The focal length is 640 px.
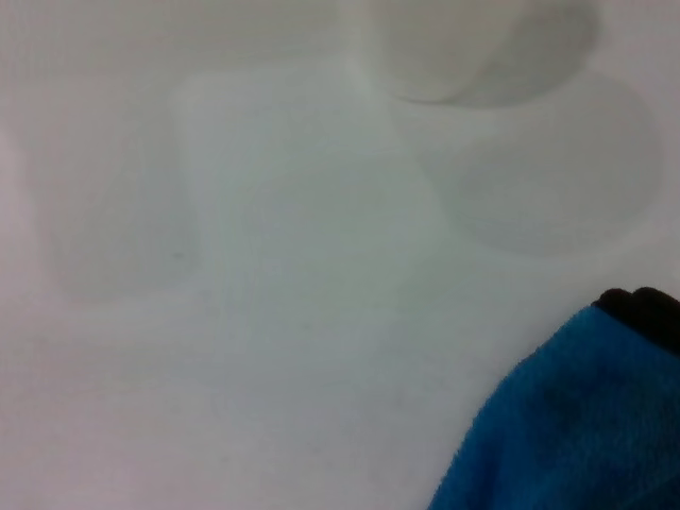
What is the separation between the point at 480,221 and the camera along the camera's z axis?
221mm

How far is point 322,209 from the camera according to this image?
22.2 cm

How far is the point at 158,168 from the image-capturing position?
225 mm

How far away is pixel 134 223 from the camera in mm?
219

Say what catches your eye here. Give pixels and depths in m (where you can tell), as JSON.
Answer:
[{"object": "blue rag", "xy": [574, 425]}, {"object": "paper cup", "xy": [437, 52], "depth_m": 0.237}]

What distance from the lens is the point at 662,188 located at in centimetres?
22.4

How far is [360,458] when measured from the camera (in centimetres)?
20.0

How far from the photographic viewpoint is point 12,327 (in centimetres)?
20.9

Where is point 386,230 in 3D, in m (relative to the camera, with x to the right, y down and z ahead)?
(0.013, -0.009, 0.220)

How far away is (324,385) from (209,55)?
4.97 inches

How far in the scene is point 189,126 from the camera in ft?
0.75

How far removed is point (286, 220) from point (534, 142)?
9.2cm

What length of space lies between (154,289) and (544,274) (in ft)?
0.43

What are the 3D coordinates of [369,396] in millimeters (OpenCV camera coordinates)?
(7, 45, 205)

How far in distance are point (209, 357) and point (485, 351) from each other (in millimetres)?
89
